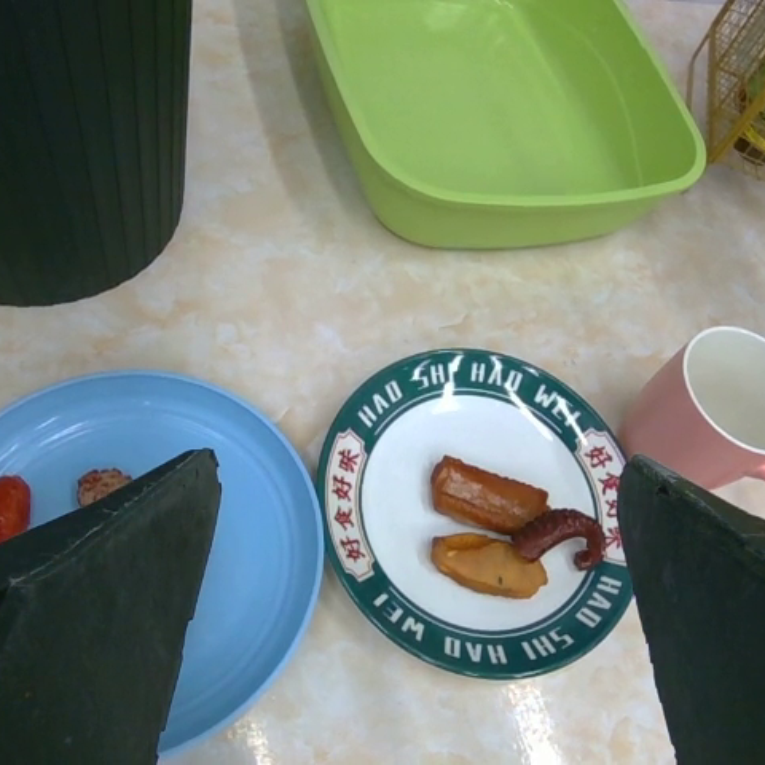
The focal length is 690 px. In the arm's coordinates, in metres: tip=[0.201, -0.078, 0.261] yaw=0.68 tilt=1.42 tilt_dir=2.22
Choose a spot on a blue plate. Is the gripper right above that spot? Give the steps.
Blue plate: pixel (120, 421)
Where the gripper would land: (308, 661)
Gap right in the picture ≈ -0.116 m
Gap up in the picture ≈ 0.119 m
Picture right, in the arm's axes = (cos(yaw), sin(yaw)) = (cos(0.68), sin(0.68)) = (0.778, 0.629)
Picture up, in the arm's axes = (-sin(yaw), cos(yaw)) = (-0.629, 0.778)
Move = gap right * picture right + gap up * picture up = -0.116 * (0.778, 0.629) + 0.119 * (-0.629, 0.778) = (-0.165, 0.020) m
Target = tip + move = (0.201, -0.078) + (-0.165, 0.020) = (0.036, -0.058) m
Length of the move = sqrt((-0.165)^2 + 0.020^2) = 0.166 m
Lined up (within 0.02 m)? 0.166 >= 0.02, so no
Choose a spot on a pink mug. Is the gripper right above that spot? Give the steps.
Pink mug: pixel (735, 367)
Where the gripper would land: (308, 661)
Gap right in the picture ≈ 0.237 m
Gap up in the picture ≈ 0.163 m
Picture right, in the arm's axes = (cos(yaw), sin(yaw)) = (cos(0.68), sin(0.68)) = (0.778, 0.629)
Picture up, in the arm's axes = (-sin(yaw), cos(yaw)) = (-0.629, 0.778)
Move = gap right * picture right + gap up * picture up = 0.237 * (0.778, 0.629) + 0.163 * (-0.629, 0.778) = (0.082, 0.276) m
Target = tip + move = (0.201, -0.078) + (0.082, 0.276) = (0.283, 0.198) m
Length of the move = sqrt(0.082^2 + 0.276^2) = 0.288 m
Lined up (within 0.02 m)? 0.288 >= 0.02, so no
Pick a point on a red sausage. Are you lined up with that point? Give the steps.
Red sausage: pixel (561, 525)
Where the gripper would land: (308, 661)
Gap right in the picture ≈ 0.131 m
Gap up in the picture ≈ 0.070 m
Picture right, in the arm's axes = (cos(yaw), sin(yaw)) = (cos(0.68), sin(0.68)) = (0.778, 0.629)
Picture up, in the arm's axes = (-sin(yaw), cos(yaw)) = (-0.629, 0.778)
Move = gap right * picture right + gap up * picture up = 0.131 * (0.778, 0.629) + 0.070 * (-0.629, 0.778) = (0.058, 0.137) m
Target = tip + move = (0.201, -0.078) + (0.058, 0.137) = (0.259, 0.059) m
Length of the move = sqrt(0.058^2 + 0.137^2) = 0.149 m
Lined up (within 0.02 m)? 0.149 >= 0.02, so no
